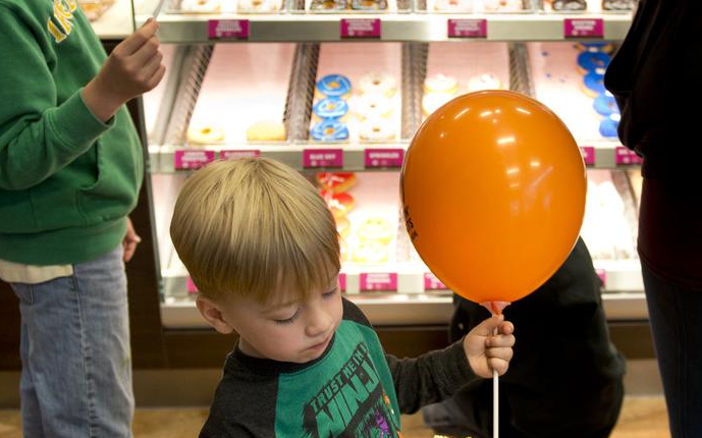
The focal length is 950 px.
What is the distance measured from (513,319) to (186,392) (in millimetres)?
1180

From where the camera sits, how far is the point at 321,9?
2.44m

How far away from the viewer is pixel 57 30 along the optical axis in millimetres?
1670

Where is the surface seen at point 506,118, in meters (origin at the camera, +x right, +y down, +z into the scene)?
(0.20, -0.13, 1.25)

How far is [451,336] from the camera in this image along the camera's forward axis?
2292mm

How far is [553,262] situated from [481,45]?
169 cm

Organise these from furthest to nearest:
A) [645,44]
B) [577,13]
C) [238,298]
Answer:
[577,13], [645,44], [238,298]

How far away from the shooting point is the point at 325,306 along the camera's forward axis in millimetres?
1187

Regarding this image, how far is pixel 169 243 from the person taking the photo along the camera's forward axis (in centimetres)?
270

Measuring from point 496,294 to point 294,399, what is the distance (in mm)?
317

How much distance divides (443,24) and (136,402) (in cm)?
145

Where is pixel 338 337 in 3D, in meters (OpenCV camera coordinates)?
(-0.02, 0.17, 1.32)

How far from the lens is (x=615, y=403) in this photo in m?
2.24

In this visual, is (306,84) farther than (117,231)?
Yes

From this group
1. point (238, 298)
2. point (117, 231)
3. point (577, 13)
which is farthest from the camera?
point (577, 13)

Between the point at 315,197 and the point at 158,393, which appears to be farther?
the point at 158,393

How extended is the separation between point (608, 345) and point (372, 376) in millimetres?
999

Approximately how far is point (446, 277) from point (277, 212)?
31cm

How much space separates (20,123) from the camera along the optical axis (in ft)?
5.15

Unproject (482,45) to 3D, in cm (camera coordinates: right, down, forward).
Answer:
(40, -53, 290)

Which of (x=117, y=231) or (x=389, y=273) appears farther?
(x=389, y=273)

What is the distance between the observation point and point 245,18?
2.35 meters

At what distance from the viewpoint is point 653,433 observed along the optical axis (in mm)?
2677
